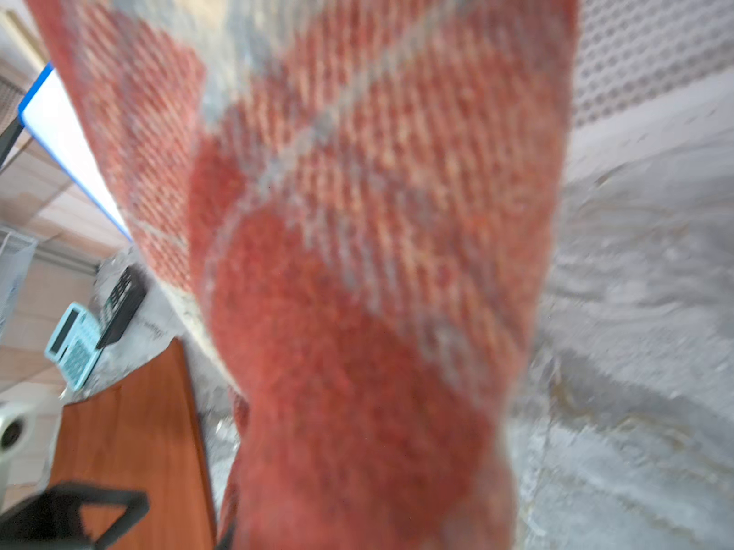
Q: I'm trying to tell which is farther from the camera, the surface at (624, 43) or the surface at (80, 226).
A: surface at (80, 226)
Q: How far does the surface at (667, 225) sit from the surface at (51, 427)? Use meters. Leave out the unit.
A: 0.987
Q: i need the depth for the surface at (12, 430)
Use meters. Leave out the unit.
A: 0.197
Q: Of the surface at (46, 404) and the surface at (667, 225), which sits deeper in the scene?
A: surface at (46, 404)
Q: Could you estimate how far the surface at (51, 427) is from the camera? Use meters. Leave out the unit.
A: 0.577
